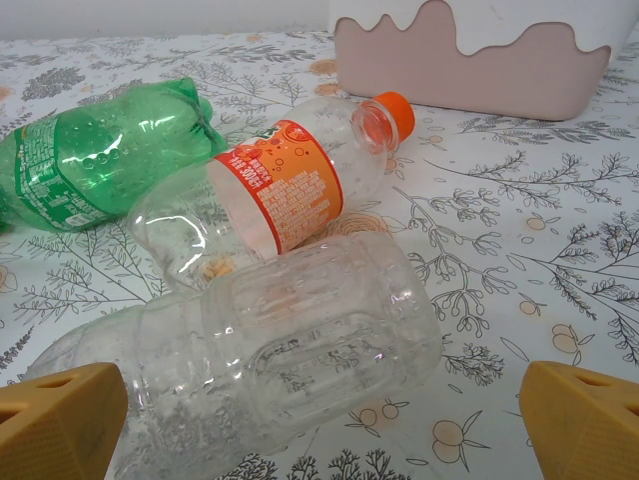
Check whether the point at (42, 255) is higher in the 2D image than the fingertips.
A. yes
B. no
A
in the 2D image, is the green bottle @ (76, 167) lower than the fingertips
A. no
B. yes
A
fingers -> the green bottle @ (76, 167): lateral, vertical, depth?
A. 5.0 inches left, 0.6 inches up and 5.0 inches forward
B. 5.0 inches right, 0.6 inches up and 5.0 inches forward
A
